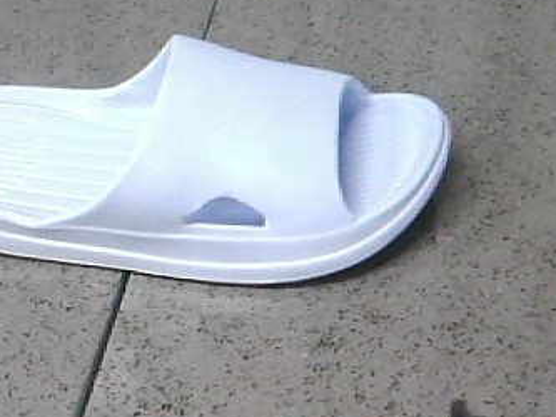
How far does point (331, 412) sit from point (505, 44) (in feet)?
0.823

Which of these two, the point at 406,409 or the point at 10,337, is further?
the point at 10,337

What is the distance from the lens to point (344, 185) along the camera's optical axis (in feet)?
1.087

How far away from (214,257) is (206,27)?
0.191 meters

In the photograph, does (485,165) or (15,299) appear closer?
(15,299)

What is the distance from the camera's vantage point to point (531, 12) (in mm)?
470

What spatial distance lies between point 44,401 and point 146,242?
2.79 inches

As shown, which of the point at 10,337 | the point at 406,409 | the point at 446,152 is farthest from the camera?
the point at 446,152

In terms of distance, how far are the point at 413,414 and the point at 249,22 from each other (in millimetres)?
266

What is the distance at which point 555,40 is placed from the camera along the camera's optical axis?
1.472 feet

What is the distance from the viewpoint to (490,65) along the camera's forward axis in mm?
435

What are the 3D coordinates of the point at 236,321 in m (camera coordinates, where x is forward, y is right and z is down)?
(0.319, -0.016, 0.044)

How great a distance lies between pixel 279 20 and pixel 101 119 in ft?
0.477

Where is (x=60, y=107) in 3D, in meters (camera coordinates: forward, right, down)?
(0.378, -0.097, -0.045)

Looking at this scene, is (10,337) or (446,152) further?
(446,152)

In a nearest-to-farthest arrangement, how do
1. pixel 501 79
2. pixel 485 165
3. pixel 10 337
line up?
pixel 10 337 → pixel 485 165 → pixel 501 79

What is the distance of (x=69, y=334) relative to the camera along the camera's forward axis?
318 millimetres

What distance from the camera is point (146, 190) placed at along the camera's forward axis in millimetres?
313

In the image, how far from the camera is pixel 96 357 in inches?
12.18

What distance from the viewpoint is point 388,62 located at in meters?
0.440

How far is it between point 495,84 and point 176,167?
19.1 centimetres

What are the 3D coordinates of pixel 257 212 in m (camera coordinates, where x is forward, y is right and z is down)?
(0.321, -0.008, 0.002)

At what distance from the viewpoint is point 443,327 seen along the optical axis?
312mm
